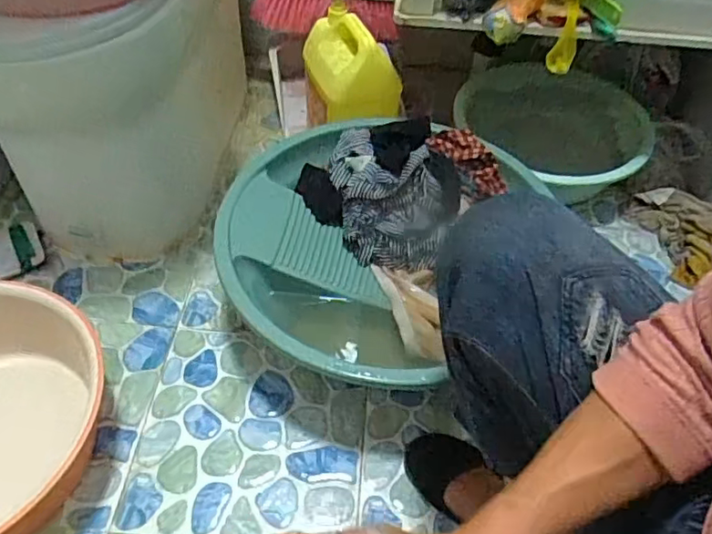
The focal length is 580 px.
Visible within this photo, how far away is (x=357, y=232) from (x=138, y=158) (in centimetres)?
46.7

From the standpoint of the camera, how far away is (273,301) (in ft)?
2.81

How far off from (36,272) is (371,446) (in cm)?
61.9

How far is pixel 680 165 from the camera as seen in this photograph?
1165 millimetres

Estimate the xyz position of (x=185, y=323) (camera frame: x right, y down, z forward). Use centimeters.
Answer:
(-26.7, 8.8, 91.0)

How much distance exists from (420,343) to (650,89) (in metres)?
0.81

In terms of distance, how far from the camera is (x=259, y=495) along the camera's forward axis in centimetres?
73.8

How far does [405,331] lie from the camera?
0.81 m

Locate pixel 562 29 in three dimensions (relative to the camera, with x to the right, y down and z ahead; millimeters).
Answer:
(313, -359, 882)

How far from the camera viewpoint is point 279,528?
2.355ft

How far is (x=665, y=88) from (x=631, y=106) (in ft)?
0.23

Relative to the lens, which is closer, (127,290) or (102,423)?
(102,423)

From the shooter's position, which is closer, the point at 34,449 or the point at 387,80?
the point at 34,449

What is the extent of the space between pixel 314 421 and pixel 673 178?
2.868 feet

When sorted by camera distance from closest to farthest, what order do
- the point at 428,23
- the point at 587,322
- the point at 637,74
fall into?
the point at 587,322 → the point at 428,23 → the point at 637,74

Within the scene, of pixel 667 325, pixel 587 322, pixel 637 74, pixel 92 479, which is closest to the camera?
pixel 667 325

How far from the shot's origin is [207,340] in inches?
35.03

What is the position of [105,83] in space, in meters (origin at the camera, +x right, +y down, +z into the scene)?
(-0.399, -0.292, 0.924)

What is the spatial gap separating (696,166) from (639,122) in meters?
0.17

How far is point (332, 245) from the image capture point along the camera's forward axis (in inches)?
35.15

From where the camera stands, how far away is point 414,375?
674 millimetres

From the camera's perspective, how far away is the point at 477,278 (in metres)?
0.45
